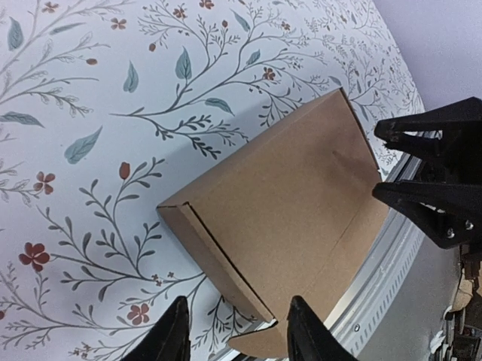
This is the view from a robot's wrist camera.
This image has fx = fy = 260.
the cardboard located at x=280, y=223 left/right from fingers: right 24 millimetres
gripper advance to level with the cardboard: 62 millimetres
